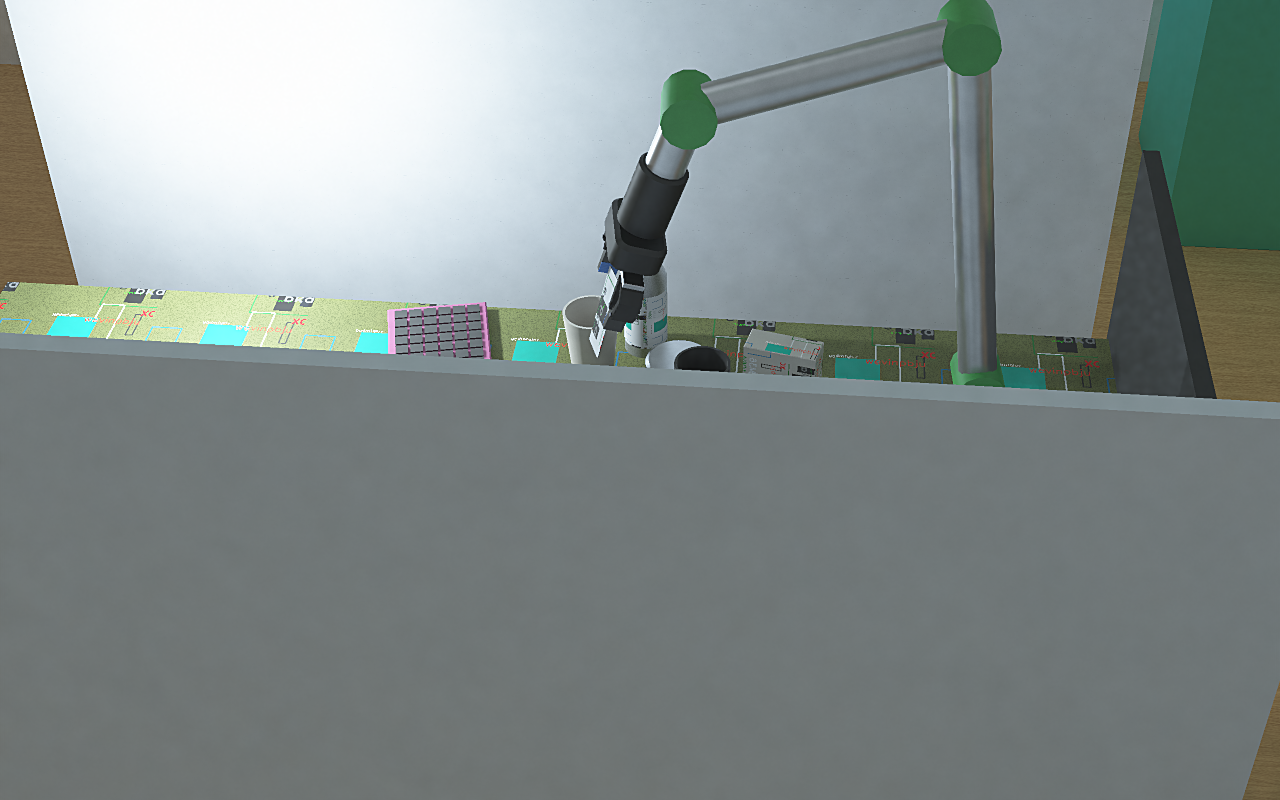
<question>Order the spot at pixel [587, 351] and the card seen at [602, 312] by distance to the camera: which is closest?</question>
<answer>The card seen at [602, 312].</answer>
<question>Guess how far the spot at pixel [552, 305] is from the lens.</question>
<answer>Around 2.62 m.</answer>
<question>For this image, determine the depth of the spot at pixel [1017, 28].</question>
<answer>Around 2.26 m.</answer>
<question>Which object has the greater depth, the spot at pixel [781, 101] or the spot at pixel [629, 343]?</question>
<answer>The spot at pixel [629, 343].</answer>
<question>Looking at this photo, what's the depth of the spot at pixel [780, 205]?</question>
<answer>Around 2.47 m.</answer>
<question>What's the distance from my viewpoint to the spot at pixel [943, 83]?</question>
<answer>Around 2.32 m.</answer>
